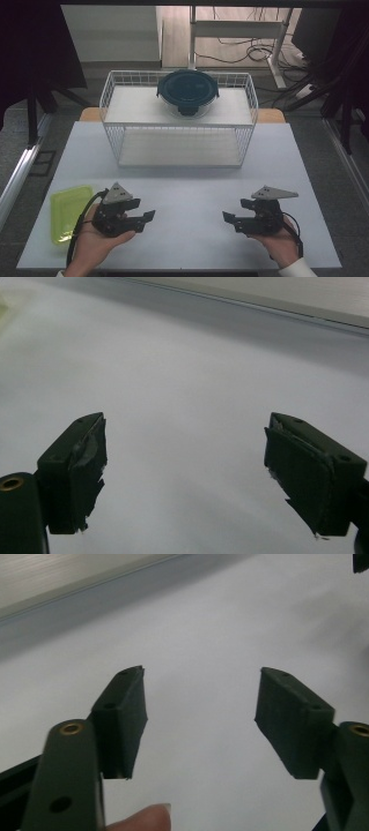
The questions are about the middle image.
Looking at the spot at pixel [342, 442] and the spot at pixel [165, 354], what sits nearer the lens is the spot at pixel [342, 442].
Of the spot at pixel [152, 528] and the spot at pixel [353, 315], the more remote from the camera is the spot at pixel [353, 315].
The distance from the camera to the spot at pixel [162, 300] is 29.4 cm.
From where the picture was taken, the spot at pixel [95, 300] is about 32.2 cm away.
The spot at pixel [162, 300] and the spot at pixel [95, 300] sit about 9.7 cm from each other.
